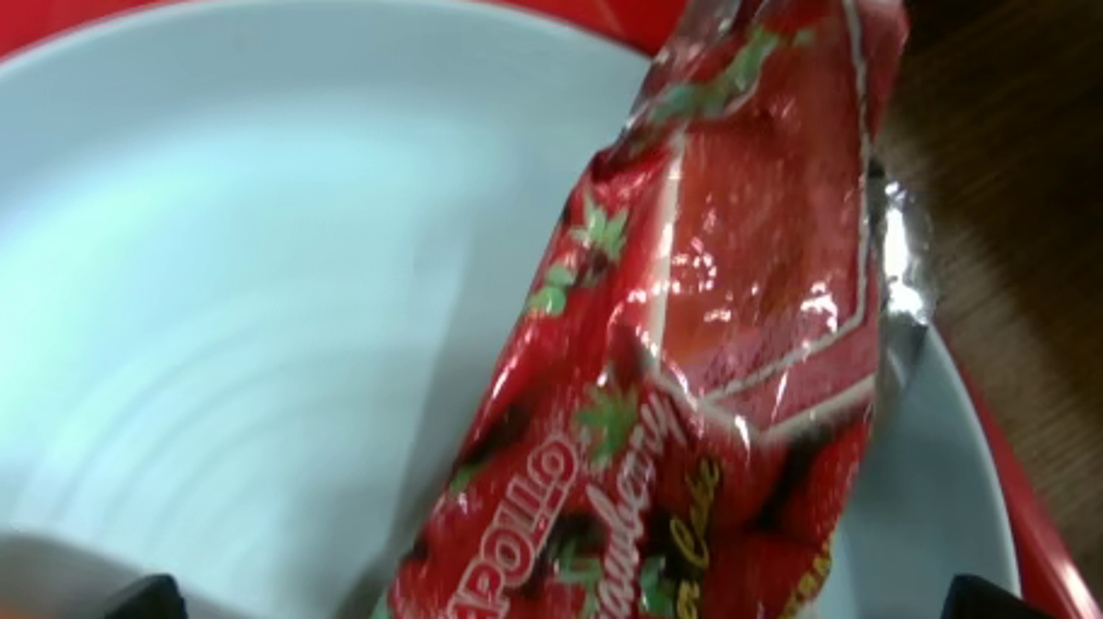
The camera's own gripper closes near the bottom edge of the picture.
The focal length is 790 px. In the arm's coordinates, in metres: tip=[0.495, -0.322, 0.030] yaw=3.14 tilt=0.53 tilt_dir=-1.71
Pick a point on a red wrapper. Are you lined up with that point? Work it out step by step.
Red wrapper: at (620, 557)
Where the gripper would land: (548, 565)
Offset right in the picture ≈ 0.006 m
Offset up in the picture ≈ 0.008 m
Picture right, in the arm's axes = (cos(yaw), sin(yaw)) = (cos(3.14), sin(3.14)) = (-1.000, 0.002)
Picture up, in the arm's axes = (-sin(yaw), cos(yaw)) = (-0.002, -1.000)
Move = offset right · picture right + offset up · picture up = 0.006 · (-1.000, 0.002) + 0.008 · (-0.002, -1.000) = (-0.006, -0.008) m
Goal = tip + move = (0.495, -0.322) + (-0.006, -0.008) = (0.489, -0.330) m
Length of the move = √((-0.006)² + (-0.008)²) = 0.010 m
Lined up (within 0.02 m)? 0.010 < 0.02, so yes
